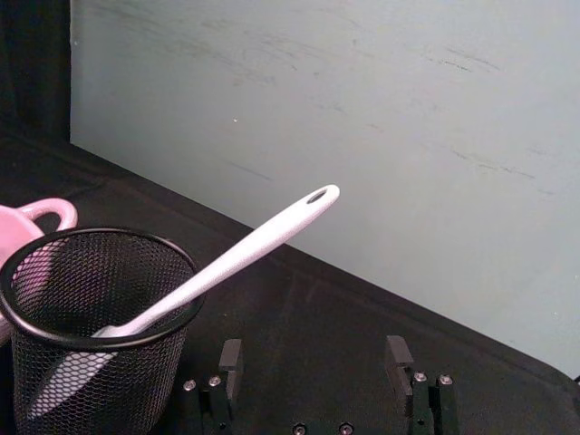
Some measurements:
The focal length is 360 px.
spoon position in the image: (237, 255)
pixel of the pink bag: Not in this picture.
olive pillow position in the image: No olive pillow visible.
